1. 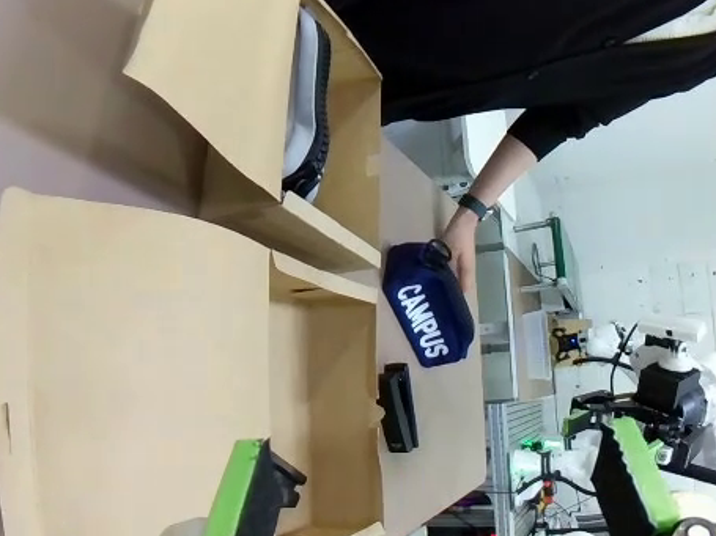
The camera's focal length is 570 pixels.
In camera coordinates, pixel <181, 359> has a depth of 32.3 centimeters.
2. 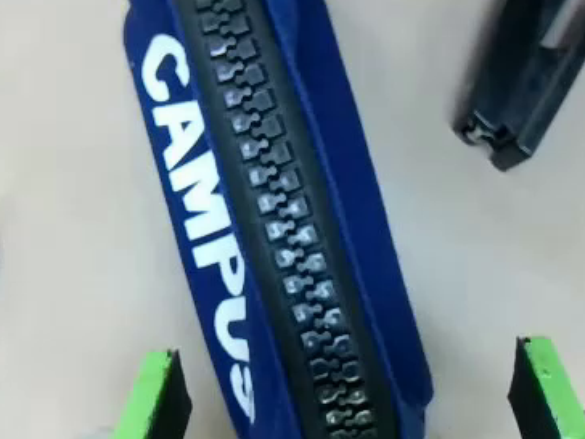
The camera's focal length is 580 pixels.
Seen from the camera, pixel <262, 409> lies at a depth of 18.0 centimeters.
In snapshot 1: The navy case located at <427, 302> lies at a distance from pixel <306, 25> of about 47.9 centimeters.
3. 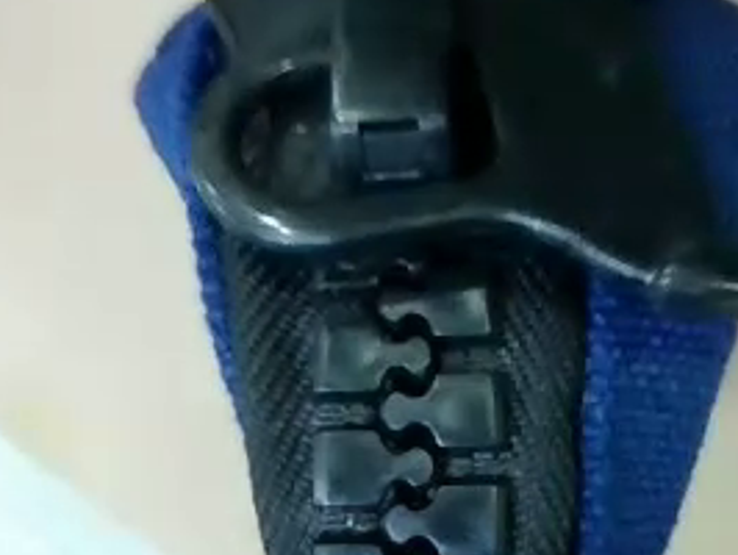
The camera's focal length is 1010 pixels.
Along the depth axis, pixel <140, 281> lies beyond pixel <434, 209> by 28.4 centimeters.
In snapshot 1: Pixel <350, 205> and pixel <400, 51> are 28.1 centimeters apart.
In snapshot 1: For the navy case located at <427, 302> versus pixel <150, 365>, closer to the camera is pixel <150, 365>.
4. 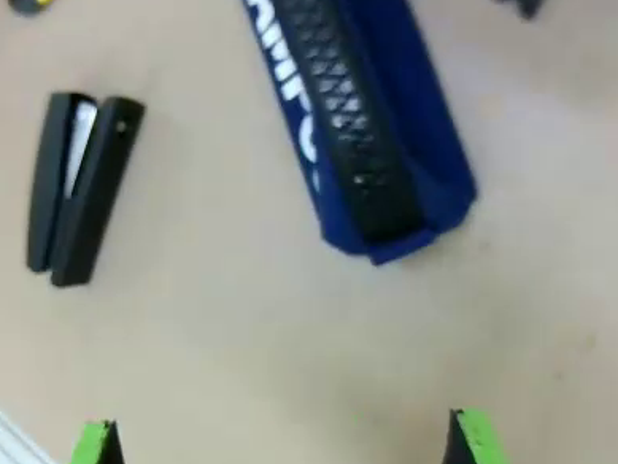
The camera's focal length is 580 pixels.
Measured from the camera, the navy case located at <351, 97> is 22.4 centimeters away.
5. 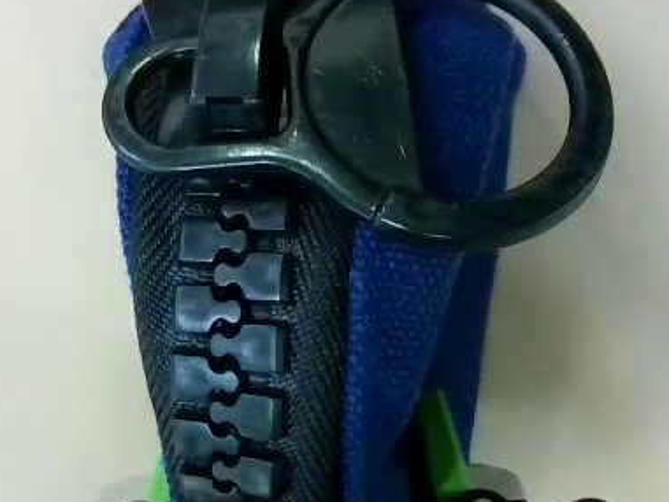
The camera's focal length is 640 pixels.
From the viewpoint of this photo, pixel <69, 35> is 14.5 centimeters away.
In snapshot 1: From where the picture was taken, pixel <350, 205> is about 60.3 centimeters away.
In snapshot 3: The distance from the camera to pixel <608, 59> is 7.8 centimeters.
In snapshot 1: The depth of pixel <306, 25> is 46.8 centimeters.
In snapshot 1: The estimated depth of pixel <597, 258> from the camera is 346.9 centimeters.
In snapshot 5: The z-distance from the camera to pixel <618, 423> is 17.0 centimeters.
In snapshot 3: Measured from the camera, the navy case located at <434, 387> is 7.0 centimeters away.
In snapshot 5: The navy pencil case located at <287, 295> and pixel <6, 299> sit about 13.2 centimeters from each other.
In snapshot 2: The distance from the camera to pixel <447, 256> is 25.1 centimeters.
